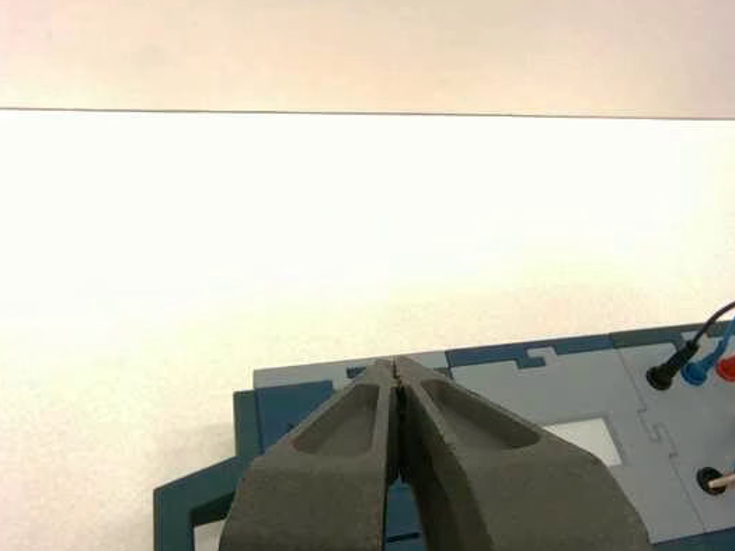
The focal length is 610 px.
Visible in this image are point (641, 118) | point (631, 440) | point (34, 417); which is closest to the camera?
point (631, 440)

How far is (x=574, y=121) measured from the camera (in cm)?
60.9

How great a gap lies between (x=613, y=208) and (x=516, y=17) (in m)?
0.184

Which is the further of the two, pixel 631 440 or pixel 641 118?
pixel 641 118

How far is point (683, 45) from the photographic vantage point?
22.22 inches

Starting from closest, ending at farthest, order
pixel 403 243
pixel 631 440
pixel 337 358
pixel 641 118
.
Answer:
pixel 631 440, pixel 337 358, pixel 403 243, pixel 641 118

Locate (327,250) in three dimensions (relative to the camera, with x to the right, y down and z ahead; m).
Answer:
(-0.030, -0.019, 0.459)

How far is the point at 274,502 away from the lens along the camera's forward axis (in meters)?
0.074

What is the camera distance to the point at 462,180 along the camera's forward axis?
0.531 meters

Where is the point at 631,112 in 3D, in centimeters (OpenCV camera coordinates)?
(26.8, -16.5, 62.2)

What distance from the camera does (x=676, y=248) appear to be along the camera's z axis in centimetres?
52.4

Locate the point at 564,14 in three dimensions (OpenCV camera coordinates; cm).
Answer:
(16.6, -22.0, 51.5)

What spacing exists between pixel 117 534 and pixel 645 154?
1.816ft

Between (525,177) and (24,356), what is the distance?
0.419 metres

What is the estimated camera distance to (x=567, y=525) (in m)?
0.071

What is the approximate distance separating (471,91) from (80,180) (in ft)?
1.137

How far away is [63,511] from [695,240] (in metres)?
0.522

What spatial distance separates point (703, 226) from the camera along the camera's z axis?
0.546m

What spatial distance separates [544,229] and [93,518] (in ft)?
1.281

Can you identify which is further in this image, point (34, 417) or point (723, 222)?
point (723, 222)

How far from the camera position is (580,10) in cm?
51.5

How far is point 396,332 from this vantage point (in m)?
0.425

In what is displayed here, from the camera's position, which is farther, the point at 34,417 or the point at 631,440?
the point at 34,417
